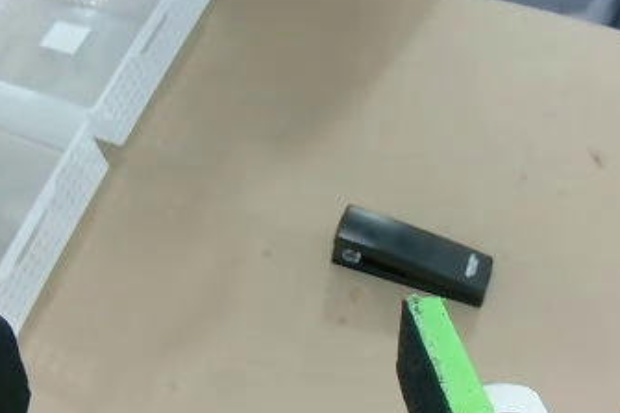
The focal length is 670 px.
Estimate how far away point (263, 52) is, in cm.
62.1
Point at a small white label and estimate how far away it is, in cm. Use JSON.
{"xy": [63, 37], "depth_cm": 68.1}
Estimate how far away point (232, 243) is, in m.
0.53
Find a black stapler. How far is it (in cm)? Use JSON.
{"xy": [376, 243], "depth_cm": 45.7}
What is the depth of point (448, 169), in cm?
52.8
